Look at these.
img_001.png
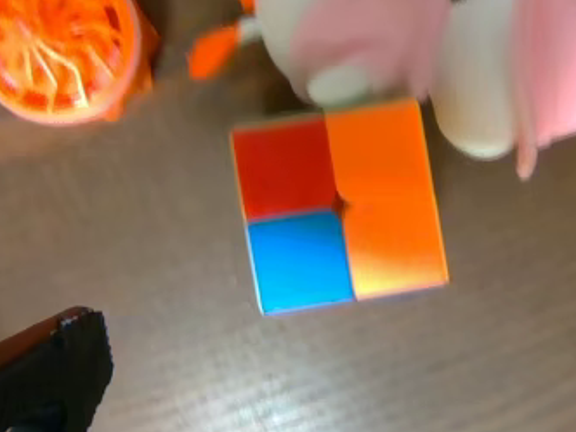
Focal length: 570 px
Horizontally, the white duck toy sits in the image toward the right.
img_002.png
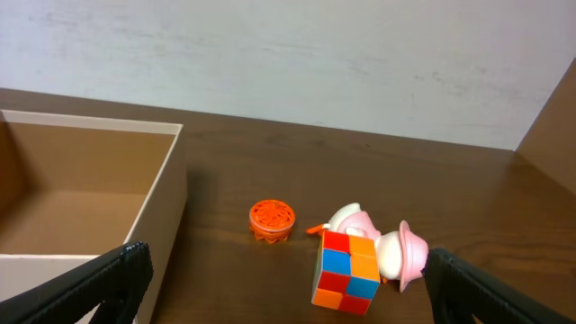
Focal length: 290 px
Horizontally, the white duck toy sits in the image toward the right.
